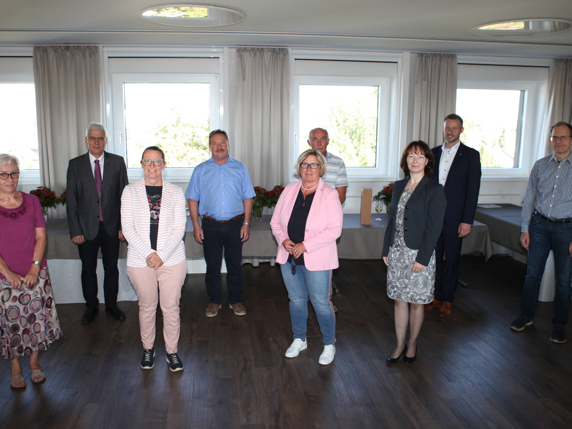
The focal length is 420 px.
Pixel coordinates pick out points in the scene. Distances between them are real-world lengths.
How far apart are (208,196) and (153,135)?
2368 millimetres

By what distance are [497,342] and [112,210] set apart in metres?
3.36

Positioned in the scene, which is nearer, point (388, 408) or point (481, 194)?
point (388, 408)

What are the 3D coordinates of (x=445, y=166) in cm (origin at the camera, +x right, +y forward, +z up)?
(146, 389, 44)

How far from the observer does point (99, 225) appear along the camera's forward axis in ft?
11.7

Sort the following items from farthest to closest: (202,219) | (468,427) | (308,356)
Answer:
(202,219) → (308,356) → (468,427)

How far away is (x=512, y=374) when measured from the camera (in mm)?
2980

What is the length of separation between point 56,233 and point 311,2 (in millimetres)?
3202

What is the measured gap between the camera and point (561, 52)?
5517 millimetres

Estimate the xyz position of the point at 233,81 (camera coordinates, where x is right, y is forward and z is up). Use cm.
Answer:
(-68, 543, 172)

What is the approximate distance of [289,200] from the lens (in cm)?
292

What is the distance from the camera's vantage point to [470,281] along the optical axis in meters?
4.92

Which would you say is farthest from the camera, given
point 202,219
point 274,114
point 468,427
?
point 274,114

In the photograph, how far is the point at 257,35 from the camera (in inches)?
185

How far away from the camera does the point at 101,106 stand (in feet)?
17.0

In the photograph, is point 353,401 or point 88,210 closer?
point 353,401

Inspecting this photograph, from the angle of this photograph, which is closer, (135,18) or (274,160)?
(135,18)

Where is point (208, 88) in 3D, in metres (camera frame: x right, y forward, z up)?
(-1.02, 5.52, 1.65)

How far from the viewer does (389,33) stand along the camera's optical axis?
4.64m

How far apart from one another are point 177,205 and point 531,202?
2900 mm

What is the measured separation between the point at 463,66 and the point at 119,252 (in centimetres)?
504

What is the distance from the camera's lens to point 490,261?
5736 mm

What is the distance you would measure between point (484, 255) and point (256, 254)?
2.53 m
